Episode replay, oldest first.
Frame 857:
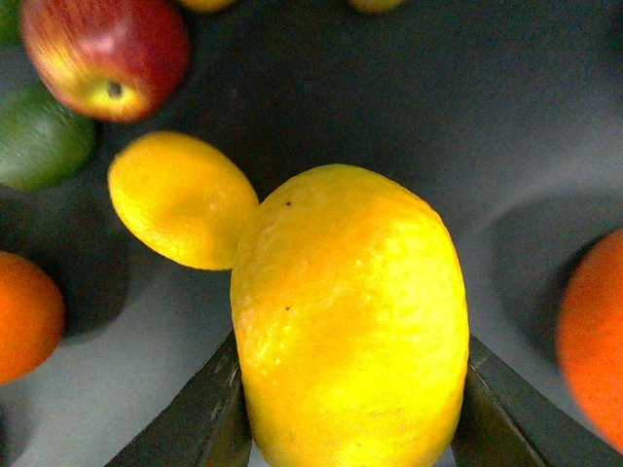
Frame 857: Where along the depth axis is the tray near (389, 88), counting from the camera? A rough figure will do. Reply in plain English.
The estimated depth of the tray near (389, 88) from the camera is 206 millimetres.
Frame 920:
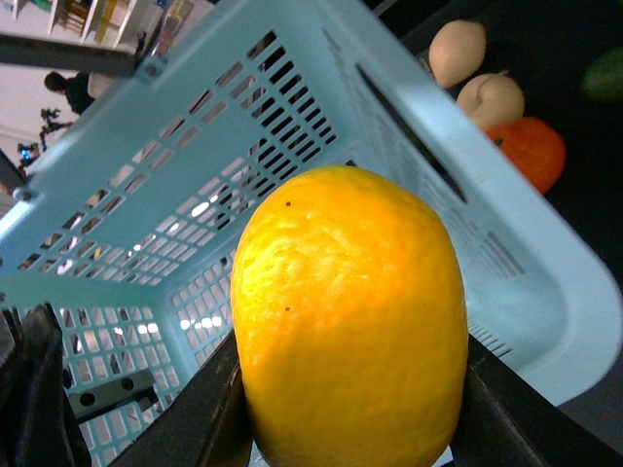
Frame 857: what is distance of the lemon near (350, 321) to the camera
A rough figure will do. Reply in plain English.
The lemon near (350, 321) has a depth from the camera of 68 millimetres.
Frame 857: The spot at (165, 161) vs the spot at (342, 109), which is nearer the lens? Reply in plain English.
Checking the spot at (165, 161) against the spot at (342, 109), the one with less depth is the spot at (165, 161).
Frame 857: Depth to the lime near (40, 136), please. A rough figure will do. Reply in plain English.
The lime near (40, 136) lies at roughly 225 millimetres from the camera.
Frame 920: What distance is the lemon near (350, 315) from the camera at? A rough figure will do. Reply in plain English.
The camera sees the lemon near (350, 315) at a depth of 66 millimetres.
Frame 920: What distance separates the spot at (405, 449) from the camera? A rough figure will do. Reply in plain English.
The range from the camera to the spot at (405, 449) is 70 millimetres.
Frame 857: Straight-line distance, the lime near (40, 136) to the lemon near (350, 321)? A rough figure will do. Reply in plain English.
The direct distance between the lime near (40, 136) and the lemon near (350, 321) works out to 240 millimetres.
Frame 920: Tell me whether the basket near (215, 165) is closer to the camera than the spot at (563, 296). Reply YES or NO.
NO
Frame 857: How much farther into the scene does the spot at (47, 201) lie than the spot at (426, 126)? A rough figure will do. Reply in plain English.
The camera's distance to the spot at (47, 201) is greater than its distance to the spot at (426, 126) by 82 millimetres.
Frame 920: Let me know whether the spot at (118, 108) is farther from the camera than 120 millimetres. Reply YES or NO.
YES
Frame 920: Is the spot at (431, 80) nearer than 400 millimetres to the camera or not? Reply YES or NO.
YES
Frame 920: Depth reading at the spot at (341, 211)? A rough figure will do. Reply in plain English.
Looking through the camera, the spot at (341, 211) is about 71 millimetres away.
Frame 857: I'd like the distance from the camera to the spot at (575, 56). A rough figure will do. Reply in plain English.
The distance between the lens and the spot at (575, 56) is 179 millimetres.
